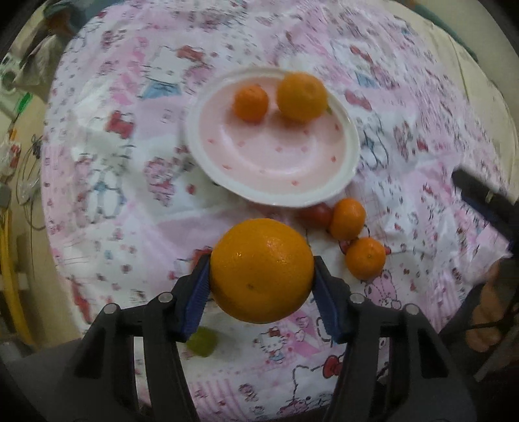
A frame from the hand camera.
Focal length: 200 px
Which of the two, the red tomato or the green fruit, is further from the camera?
The red tomato.
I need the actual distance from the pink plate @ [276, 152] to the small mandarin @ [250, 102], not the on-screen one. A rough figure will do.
About 6 cm.
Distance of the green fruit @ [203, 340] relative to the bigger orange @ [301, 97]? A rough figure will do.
About 26 cm.
